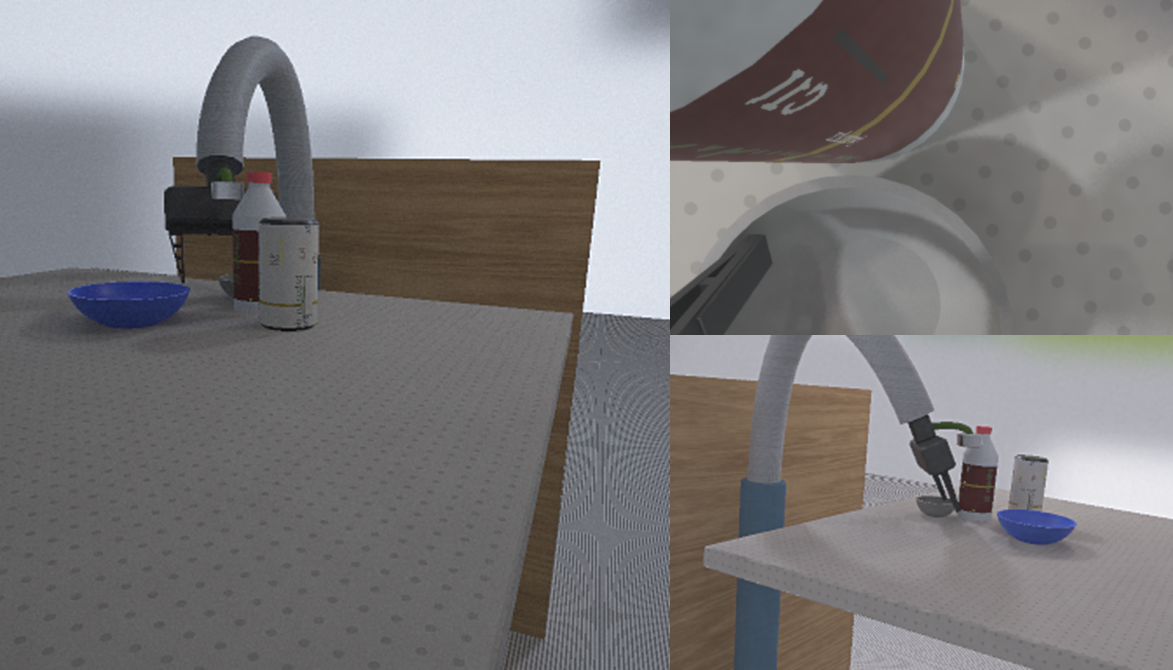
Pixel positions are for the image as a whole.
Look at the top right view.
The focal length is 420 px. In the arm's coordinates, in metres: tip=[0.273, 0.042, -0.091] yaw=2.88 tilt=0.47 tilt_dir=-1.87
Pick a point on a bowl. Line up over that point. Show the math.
Bowl: pixel (859, 322)
Going straight down, the gripper lands at: (981, 247)
Error right in the image ~ -0.036 m
Error up in the image ~ -0.026 m
Image right, in the arm's axes = (cos(yaw), sin(yaw)) = (cos(2.88), sin(2.88)) = (-0.966, 0.259)
Image up, in the arm's axes = (-sin(yaw), cos(yaw)) = (-0.259, -0.966)
Move = error right * image right + error up * image up = -0.036 * (-0.966, 0.259) + (-0.026) * (-0.259, -0.966) = (0.042, 0.016) m
Target = tip + move = (0.273, 0.042) + (0.042, 0.016) = (0.315, 0.058) m
Distance to move = sqrt(0.042**2 + 0.016**2) = 0.045 m
Lined up to begin with (within 0.02 m)? 0.045 >= 0.02, so no
